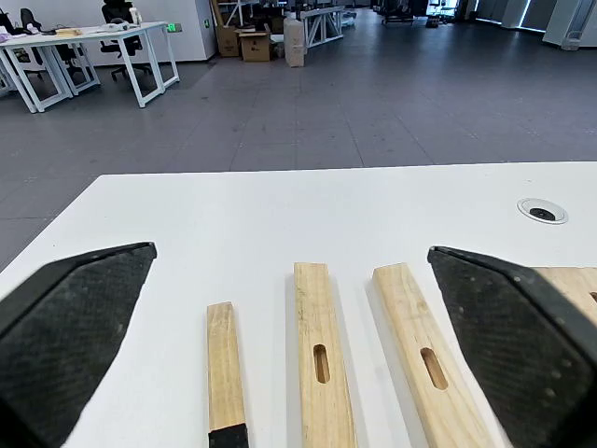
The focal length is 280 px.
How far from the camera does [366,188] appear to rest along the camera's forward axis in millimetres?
442

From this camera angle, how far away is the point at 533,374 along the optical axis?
5.4 centimetres

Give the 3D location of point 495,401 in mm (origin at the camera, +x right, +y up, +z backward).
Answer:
(46, -38, -66)

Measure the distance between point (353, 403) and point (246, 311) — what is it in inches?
4.86

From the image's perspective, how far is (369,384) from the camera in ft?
0.713

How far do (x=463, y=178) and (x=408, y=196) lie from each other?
105 mm

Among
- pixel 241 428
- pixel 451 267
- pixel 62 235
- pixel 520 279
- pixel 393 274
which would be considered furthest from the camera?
pixel 62 235

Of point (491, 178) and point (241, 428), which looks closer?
point (241, 428)

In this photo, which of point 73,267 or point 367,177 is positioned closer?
point 73,267

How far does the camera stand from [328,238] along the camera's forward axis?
358mm

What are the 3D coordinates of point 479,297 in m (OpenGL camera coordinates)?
(0.047, -0.015, -0.073)

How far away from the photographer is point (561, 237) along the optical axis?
34.1cm

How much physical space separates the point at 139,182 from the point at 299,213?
29.4 centimetres

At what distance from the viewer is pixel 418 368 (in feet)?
0.675

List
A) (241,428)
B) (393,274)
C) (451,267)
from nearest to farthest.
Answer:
(451,267), (241,428), (393,274)

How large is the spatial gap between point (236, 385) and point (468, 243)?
304 mm

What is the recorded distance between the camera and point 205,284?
0.307 m

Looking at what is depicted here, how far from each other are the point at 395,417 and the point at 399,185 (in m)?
0.334

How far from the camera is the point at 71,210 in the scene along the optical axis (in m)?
0.430

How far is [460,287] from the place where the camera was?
81mm

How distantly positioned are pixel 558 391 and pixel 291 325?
22.4 cm

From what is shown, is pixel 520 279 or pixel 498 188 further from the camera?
pixel 498 188

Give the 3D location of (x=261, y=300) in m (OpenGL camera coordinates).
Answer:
(-0.037, -0.063, -0.285)
